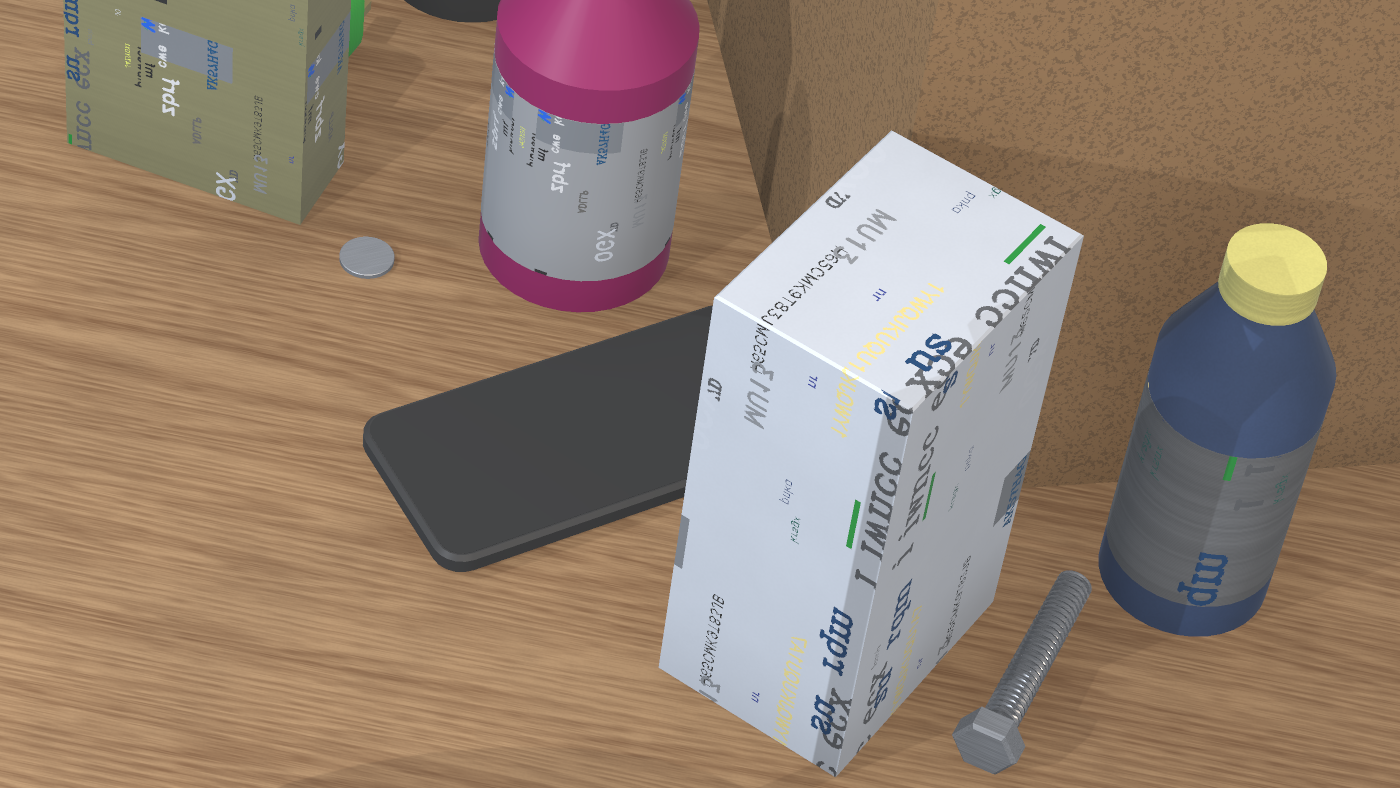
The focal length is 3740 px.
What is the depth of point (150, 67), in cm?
125.1
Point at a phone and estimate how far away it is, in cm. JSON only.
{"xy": [546, 445], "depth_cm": 120.9}
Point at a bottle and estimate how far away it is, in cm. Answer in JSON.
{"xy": [1222, 440], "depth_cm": 112.7}
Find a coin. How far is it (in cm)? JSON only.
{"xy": [366, 257], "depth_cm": 126.7}
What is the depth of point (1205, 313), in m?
1.122
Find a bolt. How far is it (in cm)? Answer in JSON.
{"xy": [1022, 679], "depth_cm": 115.4}
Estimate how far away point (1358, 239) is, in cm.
116.8
